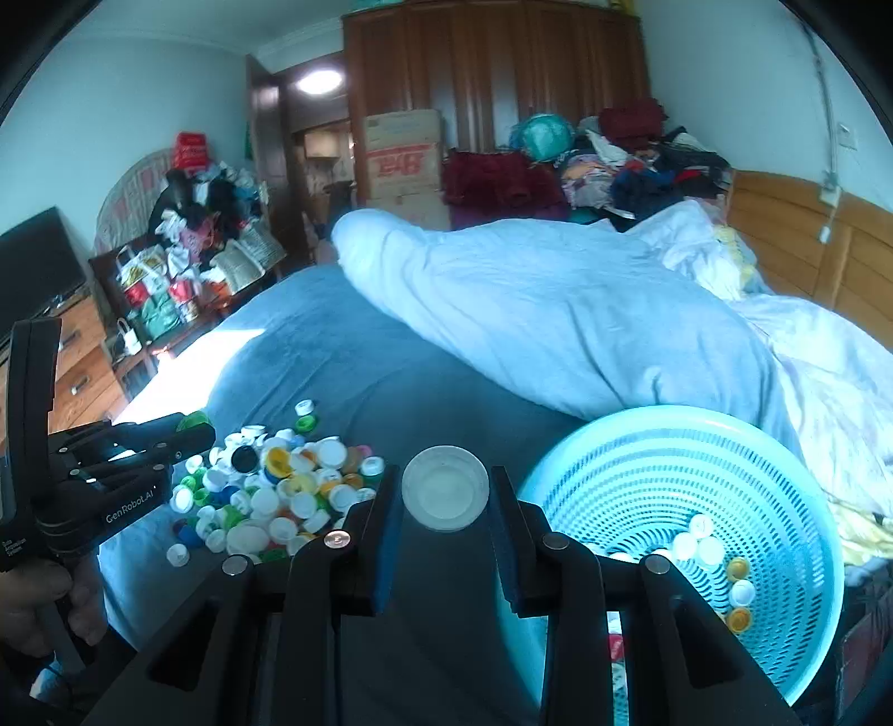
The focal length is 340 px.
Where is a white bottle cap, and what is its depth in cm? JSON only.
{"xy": [445, 493], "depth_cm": 10.8}
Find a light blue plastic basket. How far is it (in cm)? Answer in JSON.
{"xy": [720, 447], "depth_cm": 29.1}
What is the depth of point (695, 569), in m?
0.26
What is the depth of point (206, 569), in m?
0.29
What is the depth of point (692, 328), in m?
0.46
